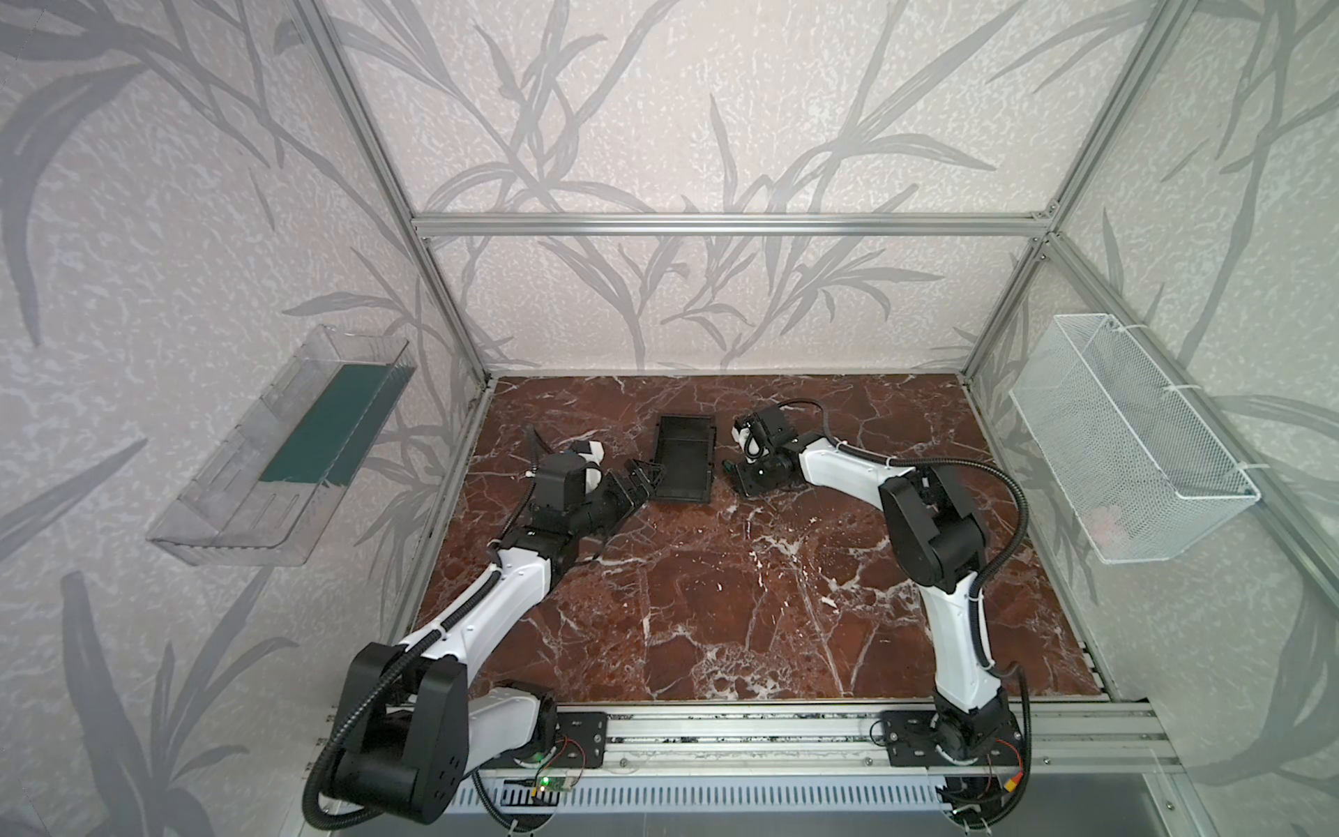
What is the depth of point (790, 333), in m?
1.198
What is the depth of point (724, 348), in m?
1.229
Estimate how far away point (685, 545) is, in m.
0.958
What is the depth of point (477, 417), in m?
1.192
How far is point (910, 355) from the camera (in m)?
1.254
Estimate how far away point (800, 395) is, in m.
1.208
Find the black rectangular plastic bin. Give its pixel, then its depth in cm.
(661, 478), 80.4 cm
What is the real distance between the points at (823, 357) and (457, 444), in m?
0.881
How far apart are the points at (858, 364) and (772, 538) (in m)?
0.537
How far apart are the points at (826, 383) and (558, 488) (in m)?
0.765
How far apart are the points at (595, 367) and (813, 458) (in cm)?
71.2
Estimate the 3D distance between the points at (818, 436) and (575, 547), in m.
0.385
